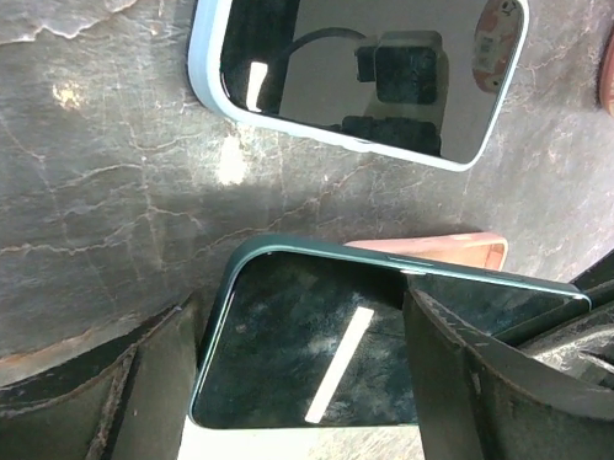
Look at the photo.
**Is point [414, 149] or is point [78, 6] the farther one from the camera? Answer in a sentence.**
Given point [414, 149] and point [78, 6], the farther one from the lens is point [414, 149].

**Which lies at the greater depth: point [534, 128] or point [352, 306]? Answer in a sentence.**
Of point [534, 128] and point [352, 306], the camera is farther from point [534, 128].

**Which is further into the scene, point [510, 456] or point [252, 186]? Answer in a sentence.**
In terms of distance to the camera, between point [510, 456] and point [252, 186] the larger belongs to point [252, 186].

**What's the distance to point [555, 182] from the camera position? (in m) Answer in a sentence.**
The estimated depth of point [555, 182] from the camera is 0.338 metres.

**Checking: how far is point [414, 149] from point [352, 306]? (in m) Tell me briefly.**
The distance of point [414, 149] from point [352, 306] is about 0.072 metres.

